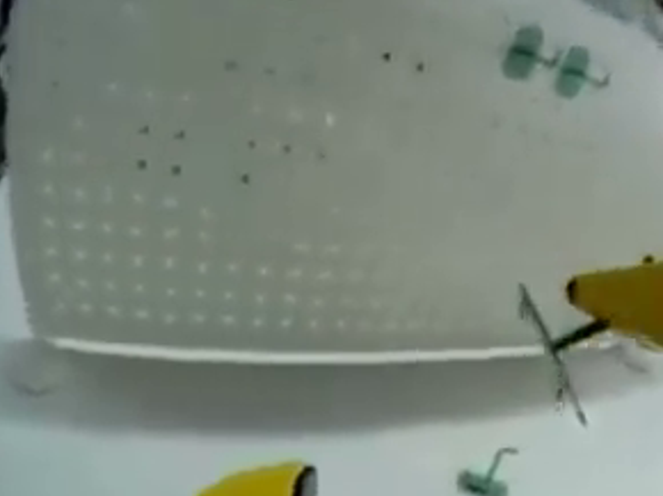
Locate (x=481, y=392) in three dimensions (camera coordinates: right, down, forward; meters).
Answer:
(0.145, 0.148, 0.462)

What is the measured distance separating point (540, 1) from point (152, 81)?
27.8 centimetres

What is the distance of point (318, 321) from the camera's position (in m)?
0.432

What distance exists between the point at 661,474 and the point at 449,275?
1.009 feet

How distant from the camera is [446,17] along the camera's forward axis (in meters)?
0.300

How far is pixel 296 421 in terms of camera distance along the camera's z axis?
394 mm

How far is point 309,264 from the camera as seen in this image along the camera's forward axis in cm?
39.5

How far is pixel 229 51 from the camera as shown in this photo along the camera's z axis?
29.3 cm

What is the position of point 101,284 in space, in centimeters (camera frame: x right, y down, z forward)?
(-19.3, 2.9, 36.8)

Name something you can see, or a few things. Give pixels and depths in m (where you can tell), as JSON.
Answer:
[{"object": "white table", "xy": [101, 435], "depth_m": 0.336}, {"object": "thin metal hook", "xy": [554, 348]}, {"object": "white pegboard", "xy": [284, 138], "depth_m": 0.333}]

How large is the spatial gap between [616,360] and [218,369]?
484 millimetres

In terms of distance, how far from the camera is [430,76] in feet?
1.062

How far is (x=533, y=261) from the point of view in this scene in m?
0.445

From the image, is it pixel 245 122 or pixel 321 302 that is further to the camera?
pixel 321 302

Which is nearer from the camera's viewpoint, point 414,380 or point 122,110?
point 122,110

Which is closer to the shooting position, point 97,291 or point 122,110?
point 122,110

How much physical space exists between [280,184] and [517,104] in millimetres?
191

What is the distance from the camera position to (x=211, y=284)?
1.273 ft
